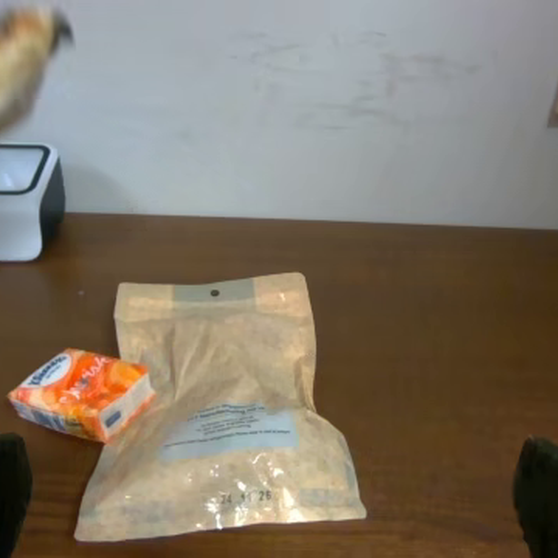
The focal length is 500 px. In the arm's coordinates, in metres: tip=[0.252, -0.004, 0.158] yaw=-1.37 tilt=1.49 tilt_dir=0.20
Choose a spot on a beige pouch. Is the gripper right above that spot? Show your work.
Beige pouch: pixel (231, 459)
Where the gripper would land: below the image
Offset right in the image ~ -0.016 m
Offset up in the image ~ 0.119 m
Image right, in the arm's axes = (cos(yaw), sin(yaw)) = (cos(-1.37), sin(-1.37)) = (0.199, -0.980)
Image up, in the arm's axes = (-sin(yaw), cos(yaw)) = (0.980, 0.199)
Move = offset right * image right + offset up * image up = -0.016 * (0.199, -0.980) + 0.119 * (0.980, 0.199) = (0.113, 0.039) m
New position = tip + move = (0.252, -0.004) + (0.113, 0.039) = (0.365, 0.035) m
Length of the move = sqrt(0.113**2 + 0.039**2) = 0.120 m
Lined up (within 0.02 m)? 0.120 >= 0.02, so no
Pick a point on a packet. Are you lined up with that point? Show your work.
Packet: pixel (86, 392)
Where the gripper would land: below the image
Offset right in the image ~ -0.107 m
Offset up in the image ~ 0.163 m
Image right, in the arm's axes = (cos(yaw), sin(yaw)) = (cos(-1.37), sin(-1.37)) = (0.199, -0.980)
Image up, in the arm's axes = (-sin(yaw), cos(yaw)) = (0.980, 0.199)
Move = offset right * image right + offset up * image up = -0.107 * (0.199, -0.980) + 0.163 * (0.980, 0.199) = (0.138, 0.137) m
New position = tip + move = (0.252, -0.004) + (0.138, 0.137) = (0.390, 0.133) m
Length of the move = sqrt(0.138**2 + 0.137**2) = 0.194 m
Lined up (within 0.02 m)? 0.194 >= 0.02, so no
